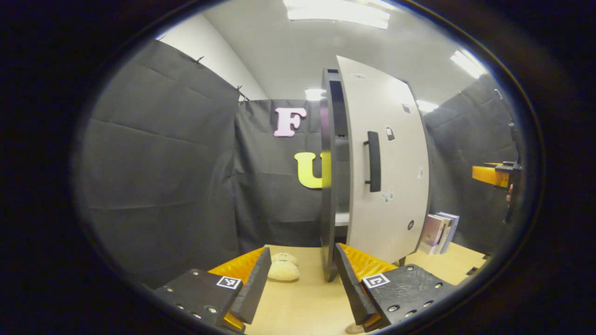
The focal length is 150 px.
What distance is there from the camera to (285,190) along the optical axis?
3.653 feet

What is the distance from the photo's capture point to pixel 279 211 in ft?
3.557

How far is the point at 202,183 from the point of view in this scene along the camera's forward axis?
0.799 metres

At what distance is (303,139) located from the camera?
49.34 inches

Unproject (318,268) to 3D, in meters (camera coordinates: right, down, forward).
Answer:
(0.104, 0.547, 0.568)

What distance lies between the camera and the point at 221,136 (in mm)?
1006

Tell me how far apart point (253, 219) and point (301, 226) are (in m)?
0.386

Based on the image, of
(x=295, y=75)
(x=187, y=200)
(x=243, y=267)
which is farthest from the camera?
(x=295, y=75)

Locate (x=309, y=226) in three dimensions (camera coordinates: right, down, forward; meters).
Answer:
(0.102, 0.504, 1.074)

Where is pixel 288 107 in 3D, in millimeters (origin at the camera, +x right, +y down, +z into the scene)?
(-80, -674, 1323)

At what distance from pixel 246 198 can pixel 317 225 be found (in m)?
0.599

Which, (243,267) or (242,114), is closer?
(243,267)

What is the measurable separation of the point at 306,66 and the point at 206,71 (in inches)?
78.46

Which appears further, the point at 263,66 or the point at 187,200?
the point at 263,66

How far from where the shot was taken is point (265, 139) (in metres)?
1.211

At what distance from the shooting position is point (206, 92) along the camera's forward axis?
2.619ft

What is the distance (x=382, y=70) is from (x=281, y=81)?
1951 mm

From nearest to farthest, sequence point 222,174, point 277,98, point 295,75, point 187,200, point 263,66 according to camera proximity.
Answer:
point 187,200 → point 222,174 → point 263,66 → point 295,75 → point 277,98

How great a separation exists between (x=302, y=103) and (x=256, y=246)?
1.544m

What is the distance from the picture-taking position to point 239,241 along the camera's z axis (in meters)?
1.044

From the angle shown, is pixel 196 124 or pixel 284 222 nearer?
pixel 196 124

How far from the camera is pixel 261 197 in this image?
109.3cm

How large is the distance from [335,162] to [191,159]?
794 millimetres
